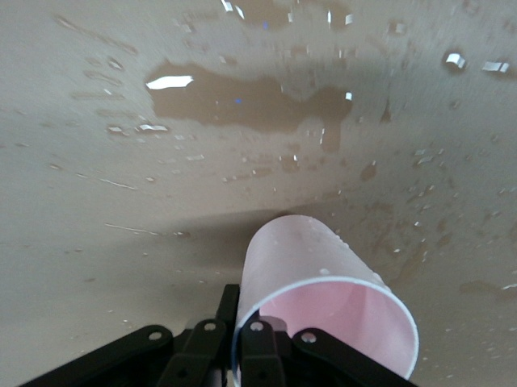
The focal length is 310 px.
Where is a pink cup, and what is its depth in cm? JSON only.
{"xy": [304, 278], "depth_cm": 11.3}
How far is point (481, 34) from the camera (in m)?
0.174
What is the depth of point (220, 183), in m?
0.197
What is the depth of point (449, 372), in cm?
25.7
